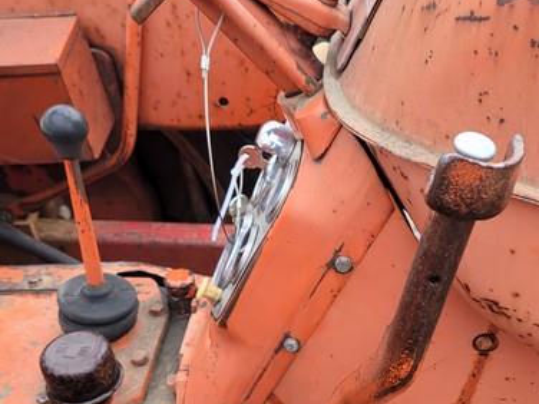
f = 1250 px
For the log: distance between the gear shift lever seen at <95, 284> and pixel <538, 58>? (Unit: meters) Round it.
about 0.58 meters
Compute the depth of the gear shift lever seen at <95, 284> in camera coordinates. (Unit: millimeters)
about 1312 millimeters
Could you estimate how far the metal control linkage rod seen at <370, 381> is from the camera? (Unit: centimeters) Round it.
about 99 centimeters
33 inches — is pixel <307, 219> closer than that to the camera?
no
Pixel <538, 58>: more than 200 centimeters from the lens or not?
no
